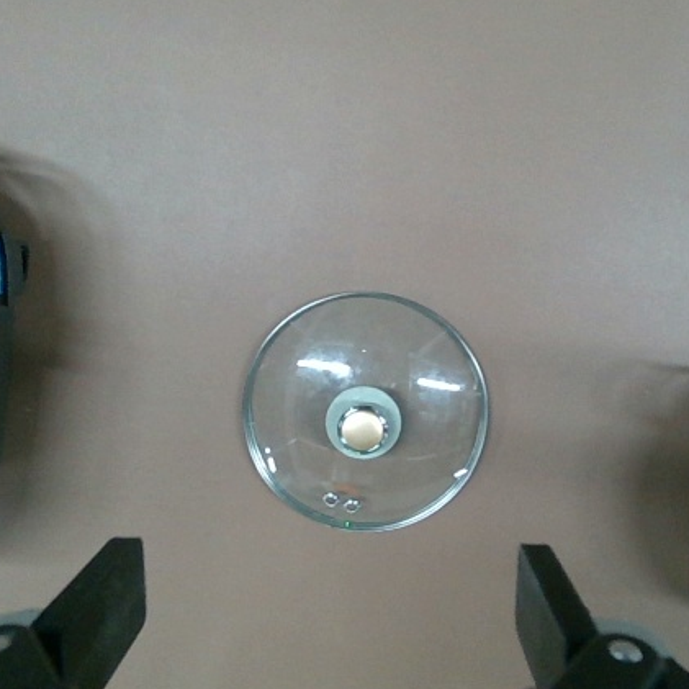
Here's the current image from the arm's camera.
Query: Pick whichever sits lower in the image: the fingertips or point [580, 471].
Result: the fingertips
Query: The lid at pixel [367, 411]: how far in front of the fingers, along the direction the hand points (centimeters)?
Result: 40.8 cm
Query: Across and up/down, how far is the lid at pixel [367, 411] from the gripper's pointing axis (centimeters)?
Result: right by 0.6 cm / down by 3.9 cm
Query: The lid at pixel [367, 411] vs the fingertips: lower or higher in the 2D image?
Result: higher
